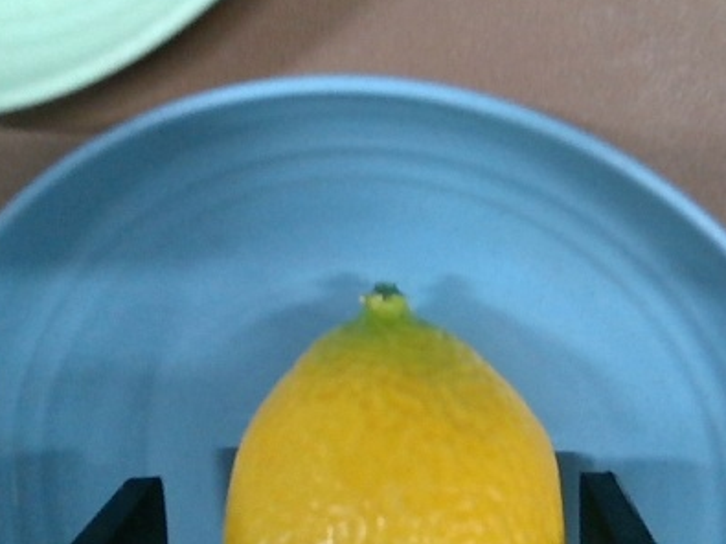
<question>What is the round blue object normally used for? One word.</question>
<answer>Serving</answer>
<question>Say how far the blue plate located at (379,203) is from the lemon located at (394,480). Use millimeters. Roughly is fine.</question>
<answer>Roughly 56 millimeters.</answer>
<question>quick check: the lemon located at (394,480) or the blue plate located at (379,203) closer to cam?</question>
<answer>The lemon.</answer>
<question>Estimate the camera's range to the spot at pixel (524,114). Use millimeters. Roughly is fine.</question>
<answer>Roughly 126 millimeters.</answer>
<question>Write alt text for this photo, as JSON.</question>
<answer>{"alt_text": "A yellow lemon with a greenish tip on a blue plate, between two dark gripper fingers, with part of a pale green dish in the corner."}</answer>
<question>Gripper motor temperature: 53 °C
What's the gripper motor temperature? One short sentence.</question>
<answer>The gripper motor is at 53 °C.</answer>
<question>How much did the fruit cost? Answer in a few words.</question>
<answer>Can't tell from the photo.</answer>
